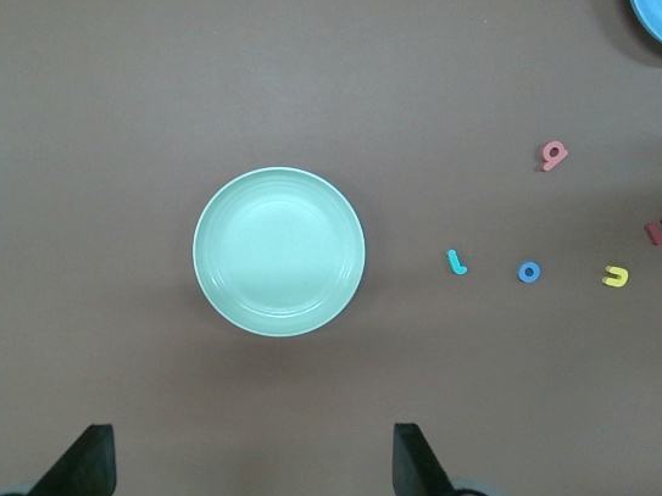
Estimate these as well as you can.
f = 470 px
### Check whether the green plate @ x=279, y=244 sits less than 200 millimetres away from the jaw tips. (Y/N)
N.

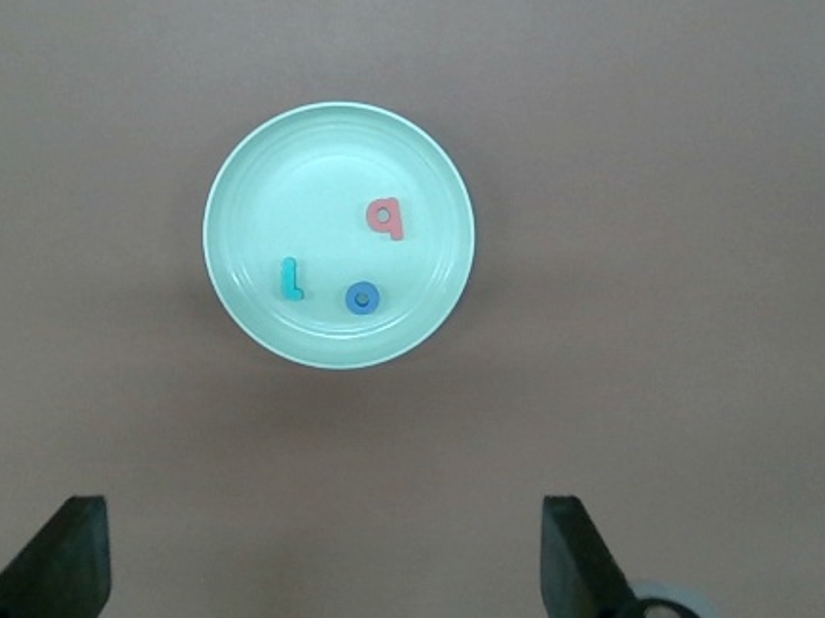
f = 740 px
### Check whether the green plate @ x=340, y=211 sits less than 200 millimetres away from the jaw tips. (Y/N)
N.

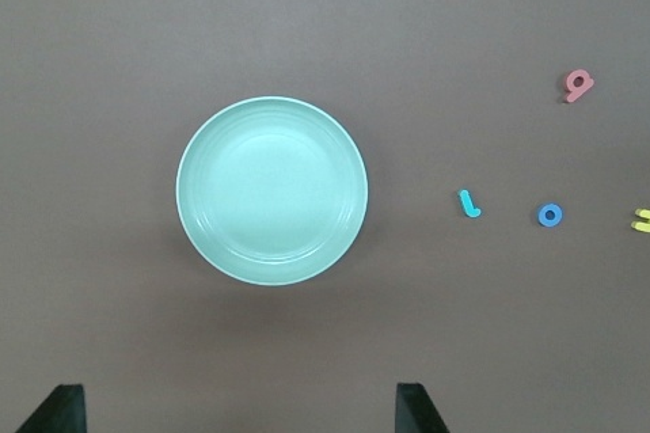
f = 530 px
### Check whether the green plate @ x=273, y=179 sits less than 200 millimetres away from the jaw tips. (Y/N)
N.

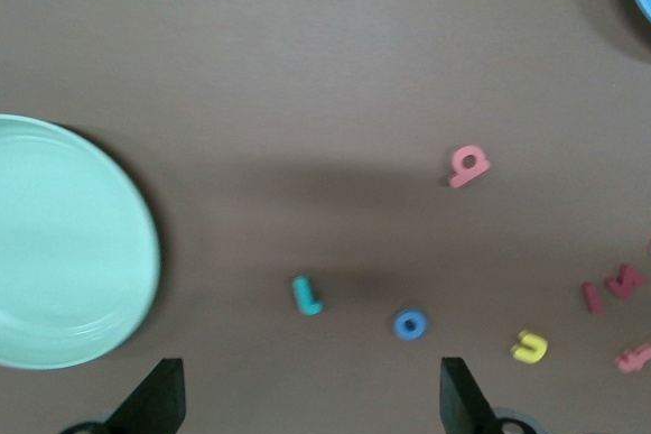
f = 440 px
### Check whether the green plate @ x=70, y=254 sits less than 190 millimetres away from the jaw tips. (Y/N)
N.

